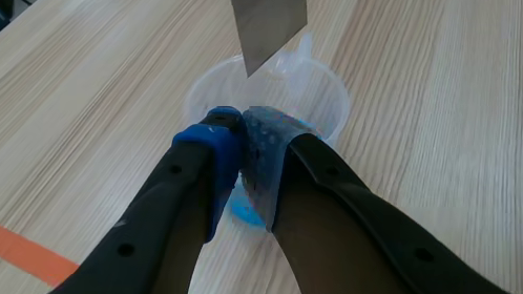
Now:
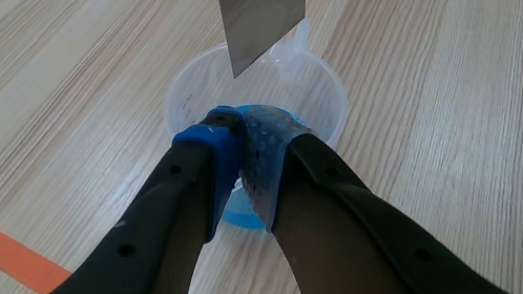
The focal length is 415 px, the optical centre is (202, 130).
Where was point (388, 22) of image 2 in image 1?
[386, 39]
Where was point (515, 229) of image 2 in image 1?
[520, 219]
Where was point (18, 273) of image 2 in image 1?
[50, 278]
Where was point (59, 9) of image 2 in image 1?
[81, 43]
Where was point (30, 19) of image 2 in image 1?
[55, 52]
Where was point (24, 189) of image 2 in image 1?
[54, 202]
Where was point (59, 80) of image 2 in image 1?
[83, 104]
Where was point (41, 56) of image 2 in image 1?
[66, 84]
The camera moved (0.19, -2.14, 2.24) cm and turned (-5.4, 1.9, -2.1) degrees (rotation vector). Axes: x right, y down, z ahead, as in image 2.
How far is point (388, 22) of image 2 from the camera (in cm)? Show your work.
In image 1: (386, 39)
Lens distortion: small
Corrected for the turn = (386, 39) rotated by (5.4, -1.9, 2.1) degrees = (378, 5)
Disparity in y = 5 - 22 = -17 px
Pixels from centre = 5 - 130 = -125 px
Depth = (focal length * move down - pixels from centre * move ahead) / disparity = (415 * (-2.14) - (-125) * 2.24) / (-17) = (-888.1 - (-280)) / (-17) = -608.1 / (-17) = 35.8 cm
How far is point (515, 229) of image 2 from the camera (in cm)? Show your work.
In image 1: (520, 219)
Lens distortion: small
Corrected for the turn = (520, 219) rotated by (5.4, -1.9, 2.1) degrees = (491, 188)
Disparity in y = 188 - 229 = -41 px
Pixels from centre = 188 - 130 = 58 px
Depth = (focal length * move down - pixels from centre * move ahead) / disparity = (415 * (-2.14) - 58 * 2.24) / (-41) = (-888.1 - 129.92) / (-41) = -1018.02 / (-41) = 24.8 cm
